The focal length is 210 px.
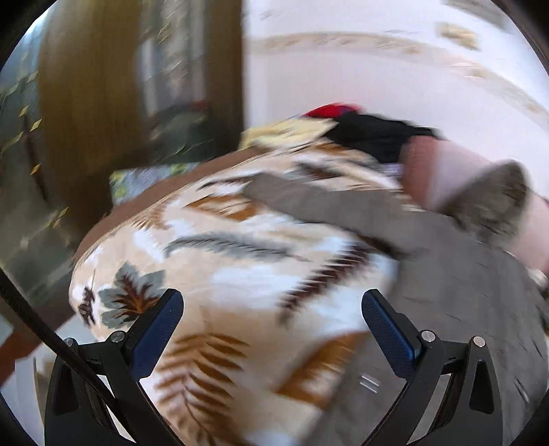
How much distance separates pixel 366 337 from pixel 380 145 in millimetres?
661

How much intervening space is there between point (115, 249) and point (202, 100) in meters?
0.828

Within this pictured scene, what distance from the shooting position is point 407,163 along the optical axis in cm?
58.1

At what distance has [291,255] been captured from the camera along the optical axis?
36.0 centimetres

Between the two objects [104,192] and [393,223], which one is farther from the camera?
[104,192]

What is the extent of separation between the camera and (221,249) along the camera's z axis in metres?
0.367

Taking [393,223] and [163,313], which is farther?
[393,223]

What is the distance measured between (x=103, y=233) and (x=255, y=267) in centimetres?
38.5

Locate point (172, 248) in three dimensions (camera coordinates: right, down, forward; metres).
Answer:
(-0.186, 0.035, 0.359)

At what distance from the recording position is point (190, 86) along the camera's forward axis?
0.755 meters

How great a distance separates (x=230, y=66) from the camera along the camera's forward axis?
840mm

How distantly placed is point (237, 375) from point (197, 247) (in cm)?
23.3

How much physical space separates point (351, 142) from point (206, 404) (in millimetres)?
814

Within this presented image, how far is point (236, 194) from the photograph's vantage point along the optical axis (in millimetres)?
511

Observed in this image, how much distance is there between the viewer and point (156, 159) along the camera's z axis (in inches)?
32.25

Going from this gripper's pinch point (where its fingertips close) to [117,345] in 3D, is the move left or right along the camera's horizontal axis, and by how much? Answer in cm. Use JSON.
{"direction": "left", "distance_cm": 5.9}

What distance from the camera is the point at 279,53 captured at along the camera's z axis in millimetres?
838

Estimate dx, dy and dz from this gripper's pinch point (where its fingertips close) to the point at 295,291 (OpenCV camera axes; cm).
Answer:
(3.3, 5.7, 17.1)

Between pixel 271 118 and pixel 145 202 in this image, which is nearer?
pixel 145 202

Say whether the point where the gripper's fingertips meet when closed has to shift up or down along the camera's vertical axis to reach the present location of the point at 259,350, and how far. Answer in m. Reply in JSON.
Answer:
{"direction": "down", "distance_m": 0.114}

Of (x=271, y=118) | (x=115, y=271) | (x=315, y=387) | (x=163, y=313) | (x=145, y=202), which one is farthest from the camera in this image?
(x=271, y=118)

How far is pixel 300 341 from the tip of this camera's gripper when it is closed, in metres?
0.156

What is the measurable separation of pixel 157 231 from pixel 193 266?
0.137 metres

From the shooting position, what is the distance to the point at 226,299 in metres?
0.287

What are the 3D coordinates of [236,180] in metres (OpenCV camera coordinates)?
(-0.102, -0.136, 0.571)

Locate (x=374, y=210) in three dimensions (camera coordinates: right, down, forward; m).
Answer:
(0.204, -0.037, 0.392)

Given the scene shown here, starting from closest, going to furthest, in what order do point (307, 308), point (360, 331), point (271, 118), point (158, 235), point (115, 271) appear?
point (360, 331)
point (307, 308)
point (115, 271)
point (158, 235)
point (271, 118)
